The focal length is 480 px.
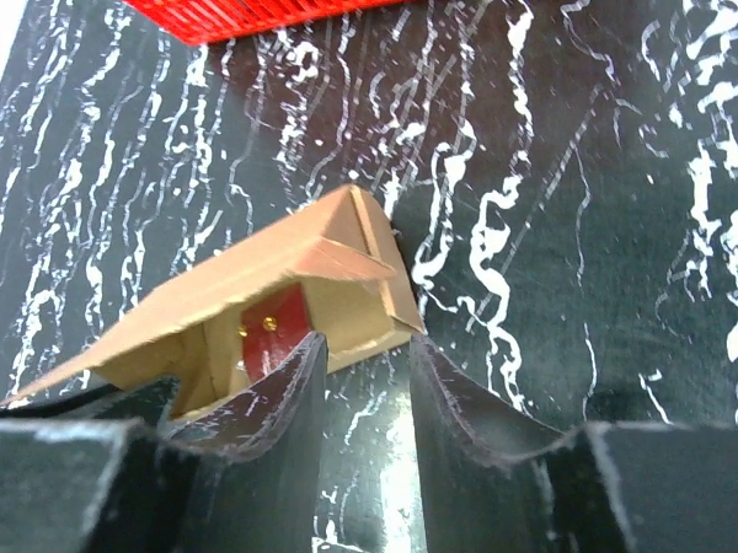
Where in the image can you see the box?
[285, 283]

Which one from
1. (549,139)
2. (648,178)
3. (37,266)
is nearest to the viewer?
(648,178)

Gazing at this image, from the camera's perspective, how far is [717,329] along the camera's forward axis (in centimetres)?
24.4

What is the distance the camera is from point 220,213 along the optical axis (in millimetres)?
422

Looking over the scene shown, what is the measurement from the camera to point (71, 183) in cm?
53.6

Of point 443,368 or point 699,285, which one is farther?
point 699,285

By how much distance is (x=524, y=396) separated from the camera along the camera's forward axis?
0.275 metres

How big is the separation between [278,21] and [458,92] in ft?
0.628

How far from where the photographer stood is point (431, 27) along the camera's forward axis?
37.7 centimetres

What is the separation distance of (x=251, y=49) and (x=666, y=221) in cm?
39.0

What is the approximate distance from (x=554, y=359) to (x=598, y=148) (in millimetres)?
134

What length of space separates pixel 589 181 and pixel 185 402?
295 millimetres

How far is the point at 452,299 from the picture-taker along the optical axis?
0.310 metres

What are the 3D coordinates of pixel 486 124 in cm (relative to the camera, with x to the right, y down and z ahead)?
(8.1, -10.5, 33.4)

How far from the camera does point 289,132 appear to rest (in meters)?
0.412

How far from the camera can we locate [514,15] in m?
0.348

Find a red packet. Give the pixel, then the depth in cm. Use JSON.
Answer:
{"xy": [273, 332], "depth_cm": 32.5}

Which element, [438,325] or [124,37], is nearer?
[438,325]

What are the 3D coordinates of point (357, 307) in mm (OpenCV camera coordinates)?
(-7, 20, 301)
